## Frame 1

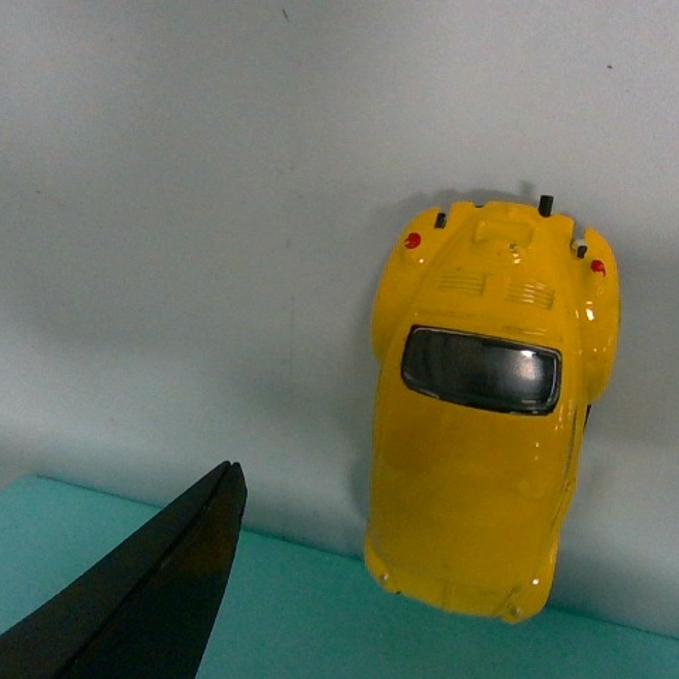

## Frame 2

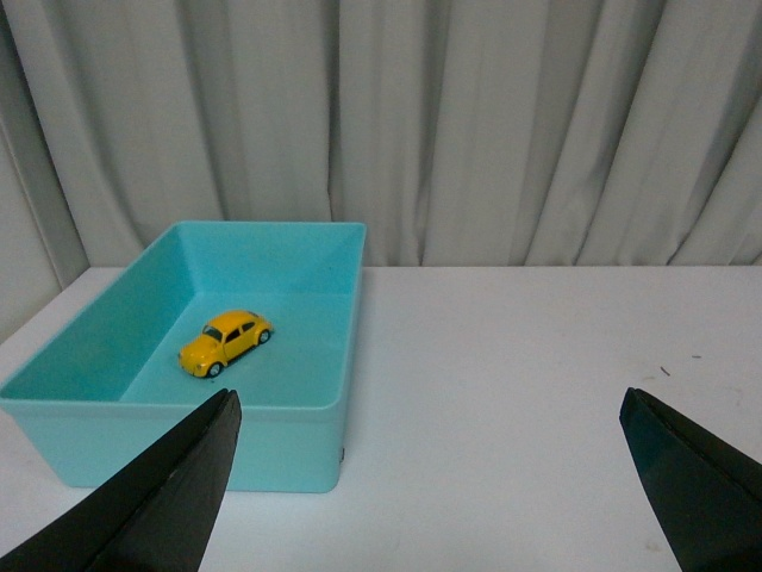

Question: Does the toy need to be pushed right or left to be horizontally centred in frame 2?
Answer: Right

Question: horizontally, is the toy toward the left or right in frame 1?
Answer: Right

